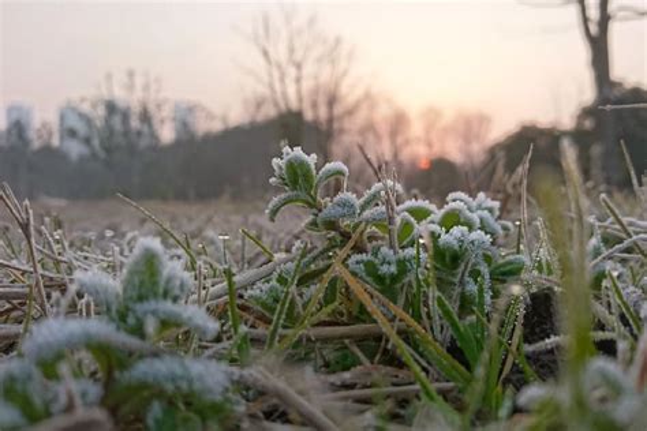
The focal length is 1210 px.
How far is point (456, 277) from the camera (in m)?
0.316
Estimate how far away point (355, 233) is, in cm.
32.5
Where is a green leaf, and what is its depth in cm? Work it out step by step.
Location: (459, 332)
Opposite edges: (438, 293), (477, 363)
Apparent size = sqrt((477 - 438)**2 + (363 - 293)**2) = 80 px
Real size ~ 1.8 cm
Distance from the camera = focal length * real size / apparent size = 1210 * 1.8 / 80 = 27.2 cm
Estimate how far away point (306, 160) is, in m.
0.321
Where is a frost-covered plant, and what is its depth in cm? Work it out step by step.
Location: (148, 295)
Opposite edges: (79, 273), (217, 323)
Apparent size = sqrt((217 - 79)**2 + (323 - 273)**2) = 147 px
Real size ~ 3.0 cm
Distance from the camera = focal length * real size / apparent size = 1210 * 3.0 / 147 = 24.7 cm
